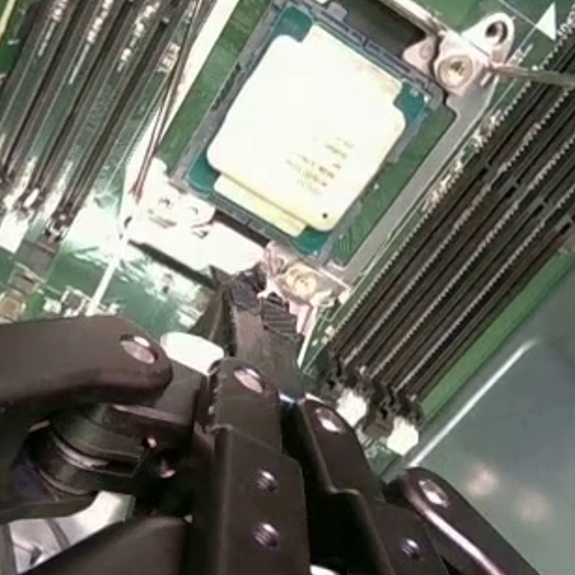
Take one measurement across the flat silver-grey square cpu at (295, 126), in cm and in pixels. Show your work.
Actual span ~ 4.3 cm
Endpoints: (240, 90), (374, 177)
Span in pixels = sqrt((374 - 240)**2 + (177 - 90)**2) = 160 px
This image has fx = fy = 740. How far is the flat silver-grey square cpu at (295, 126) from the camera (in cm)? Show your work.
Distance = focal length * actual span / span in pixels = 740 * 4.3 / 160 = 19.9 cm
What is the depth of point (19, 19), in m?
0.178
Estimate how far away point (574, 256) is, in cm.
21.8
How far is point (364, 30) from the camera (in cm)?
19.0
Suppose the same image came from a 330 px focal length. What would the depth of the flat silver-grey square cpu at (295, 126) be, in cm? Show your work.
Distance = focal length * actual span / span in pixels = 330 * 4.3 / 160 = 8.9 cm
